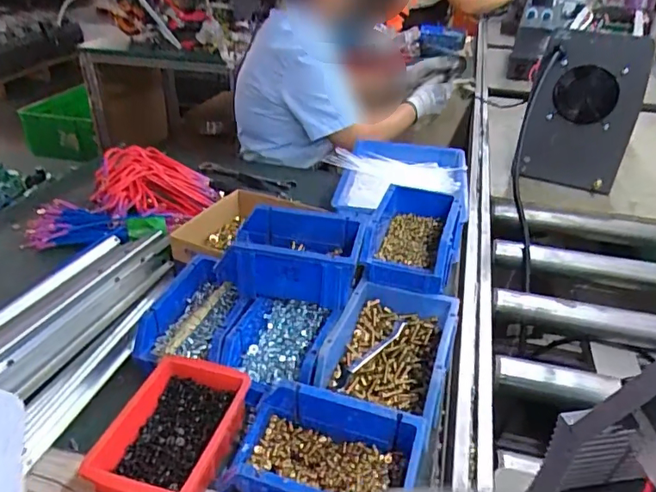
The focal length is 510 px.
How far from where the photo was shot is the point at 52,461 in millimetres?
482

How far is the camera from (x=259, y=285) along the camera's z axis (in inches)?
23.04

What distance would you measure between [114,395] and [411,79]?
118.7cm

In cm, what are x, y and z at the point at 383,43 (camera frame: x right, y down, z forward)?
(14.9, -54.6, 137.2)

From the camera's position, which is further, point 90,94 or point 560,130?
point 90,94

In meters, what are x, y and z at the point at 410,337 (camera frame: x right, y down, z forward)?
(0.096, 0.108, 0.598)

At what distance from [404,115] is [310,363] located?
0.843 metres

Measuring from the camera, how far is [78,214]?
2.635 ft

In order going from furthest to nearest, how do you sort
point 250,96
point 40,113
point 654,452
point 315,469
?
1. point 40,113
2. point 250,96
3. point 315,469
4. point 654,452

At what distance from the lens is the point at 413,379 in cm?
56.1

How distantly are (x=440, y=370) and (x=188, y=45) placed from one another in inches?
71.69

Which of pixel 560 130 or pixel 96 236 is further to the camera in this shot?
pixel 560 130

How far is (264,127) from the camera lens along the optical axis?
3.977ft

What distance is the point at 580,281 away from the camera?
0.912 meters

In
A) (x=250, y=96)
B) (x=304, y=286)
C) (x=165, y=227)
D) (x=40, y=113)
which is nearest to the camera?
(x=304, y=286)

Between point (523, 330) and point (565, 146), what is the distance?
0.387 meters

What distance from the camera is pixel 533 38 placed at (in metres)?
1.692

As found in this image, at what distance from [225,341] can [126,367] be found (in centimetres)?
11.8

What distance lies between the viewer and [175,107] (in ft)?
8.678

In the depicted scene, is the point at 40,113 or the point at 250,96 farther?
the point at 40,113

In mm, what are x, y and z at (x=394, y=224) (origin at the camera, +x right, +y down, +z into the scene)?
(92, -30, 705)

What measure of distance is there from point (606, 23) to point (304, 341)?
1066mm

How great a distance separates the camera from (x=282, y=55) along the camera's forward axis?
1.112 m
